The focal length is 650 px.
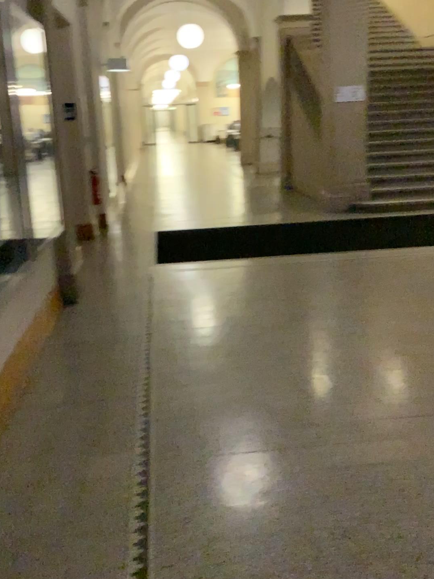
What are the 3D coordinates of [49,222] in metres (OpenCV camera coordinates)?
(-1.07, -0.43, 4.13)

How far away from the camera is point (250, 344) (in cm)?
437

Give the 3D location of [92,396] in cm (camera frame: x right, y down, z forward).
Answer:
(-70, 59, 369)

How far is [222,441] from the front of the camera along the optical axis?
10.3 ft

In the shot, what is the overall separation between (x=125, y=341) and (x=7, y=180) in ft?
5.25

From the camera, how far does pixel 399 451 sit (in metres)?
2.98

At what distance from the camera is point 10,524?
2.60m

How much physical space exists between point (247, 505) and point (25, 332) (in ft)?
6.33

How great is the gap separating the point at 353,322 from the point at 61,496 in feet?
8.60

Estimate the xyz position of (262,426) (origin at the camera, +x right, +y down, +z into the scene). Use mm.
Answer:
(226, 676, 3263)

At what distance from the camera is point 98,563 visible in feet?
7.71

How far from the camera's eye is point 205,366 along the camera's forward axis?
404 centimetres

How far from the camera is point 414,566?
226 cm

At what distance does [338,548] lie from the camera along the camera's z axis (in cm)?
236

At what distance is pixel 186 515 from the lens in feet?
8.50

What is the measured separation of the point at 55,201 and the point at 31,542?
273 cm

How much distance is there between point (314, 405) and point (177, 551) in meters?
1.30
